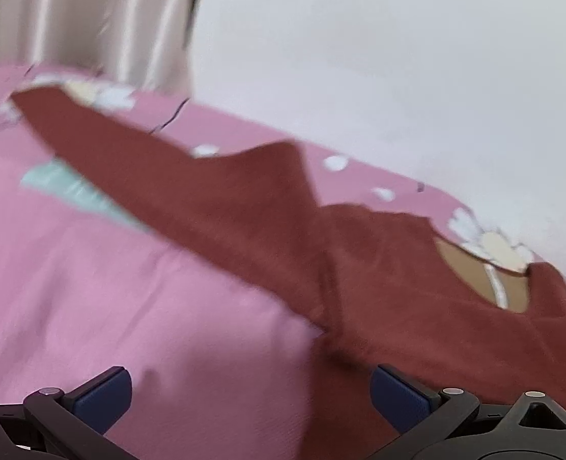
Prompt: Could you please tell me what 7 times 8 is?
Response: 7 times 8 is 56.

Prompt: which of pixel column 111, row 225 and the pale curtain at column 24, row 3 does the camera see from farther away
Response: the pale curtain at column 24, row 3

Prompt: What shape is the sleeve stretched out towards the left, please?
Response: Long and tapering

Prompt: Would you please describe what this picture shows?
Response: A reddish-brown long-sleeved garment lies spread out on pink floral fabric, with a pale wall behind it and gripper fingers with blue pads at the bottom edge.

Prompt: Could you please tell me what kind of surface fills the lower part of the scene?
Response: A pink, flower-patterned cloth

